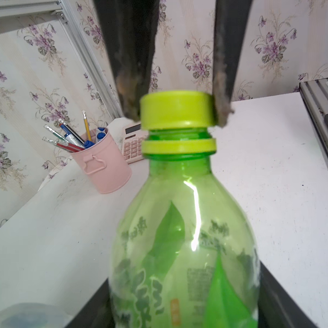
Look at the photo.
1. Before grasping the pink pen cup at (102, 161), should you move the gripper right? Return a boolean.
false
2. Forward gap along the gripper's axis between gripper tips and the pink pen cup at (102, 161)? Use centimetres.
approximately 28cm
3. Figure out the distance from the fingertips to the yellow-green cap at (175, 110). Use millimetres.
approximately 74mm
